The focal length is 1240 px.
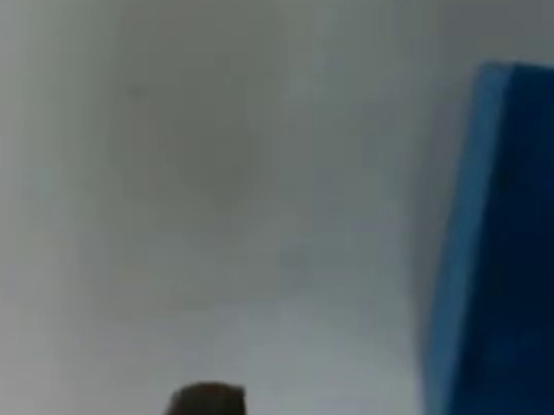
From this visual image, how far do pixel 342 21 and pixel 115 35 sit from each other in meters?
0.035

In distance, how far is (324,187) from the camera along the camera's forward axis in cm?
18.9

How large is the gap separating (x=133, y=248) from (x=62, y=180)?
0.050 feet

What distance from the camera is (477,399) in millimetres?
139

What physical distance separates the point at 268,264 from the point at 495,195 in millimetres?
59

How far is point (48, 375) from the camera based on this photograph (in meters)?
0.194

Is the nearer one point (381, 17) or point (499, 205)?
point (499, 205)

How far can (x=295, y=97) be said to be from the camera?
188 mm

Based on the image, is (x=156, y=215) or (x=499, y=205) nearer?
(x=499, y=205)

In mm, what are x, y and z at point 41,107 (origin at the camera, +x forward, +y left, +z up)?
(192, 36, 15)

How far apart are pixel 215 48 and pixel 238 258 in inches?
1.28

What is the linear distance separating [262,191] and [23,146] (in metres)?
0.038

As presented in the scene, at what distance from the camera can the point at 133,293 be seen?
192 millimetres

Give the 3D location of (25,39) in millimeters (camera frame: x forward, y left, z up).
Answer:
(191, 39, 26)

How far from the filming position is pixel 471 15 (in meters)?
0.186

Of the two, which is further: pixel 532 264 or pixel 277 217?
pixel 277 217

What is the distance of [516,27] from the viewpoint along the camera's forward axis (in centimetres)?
18.5

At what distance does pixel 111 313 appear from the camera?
0.193 metres

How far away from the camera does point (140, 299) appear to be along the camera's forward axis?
192 mm

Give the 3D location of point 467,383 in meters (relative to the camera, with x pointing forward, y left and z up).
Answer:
(0.139, -0.021, -0.019)

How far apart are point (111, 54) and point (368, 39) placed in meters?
0.040
